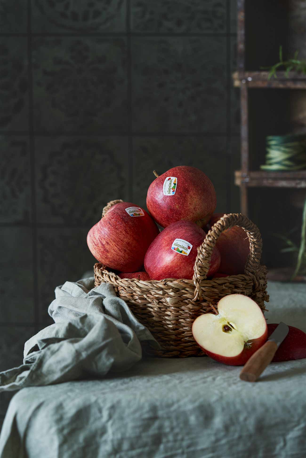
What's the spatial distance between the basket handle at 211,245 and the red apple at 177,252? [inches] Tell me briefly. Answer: About 2.0 inches apart.
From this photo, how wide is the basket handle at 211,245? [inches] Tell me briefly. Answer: About 3.6 inches.
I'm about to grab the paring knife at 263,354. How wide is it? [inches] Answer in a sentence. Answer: I'd say 0.7 inches.
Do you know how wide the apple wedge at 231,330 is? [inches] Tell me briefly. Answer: 3.0 inches wide.
